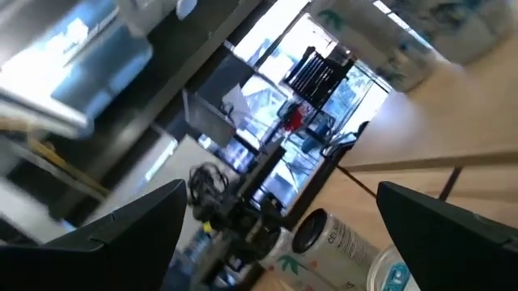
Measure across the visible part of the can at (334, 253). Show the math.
Physical span ≈ 5.4 cm
Edges: (319, 274), (352, 230)
Apparent span = √((352 - 319)² + (274 - 230)²) = 55 px
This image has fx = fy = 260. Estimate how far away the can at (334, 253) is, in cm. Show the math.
Distance from the camera = focal length · physical span / apparent span = 260 · 5.4 / 55 = 25.5 cm
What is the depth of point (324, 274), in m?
0.254
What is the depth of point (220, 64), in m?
3.760
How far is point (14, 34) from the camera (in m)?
2.214
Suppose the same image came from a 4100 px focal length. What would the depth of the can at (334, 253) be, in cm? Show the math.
Distance from the camera = focal length · physical span / apparent span = 4100 · 5.4 / 55 = 402.5 cm
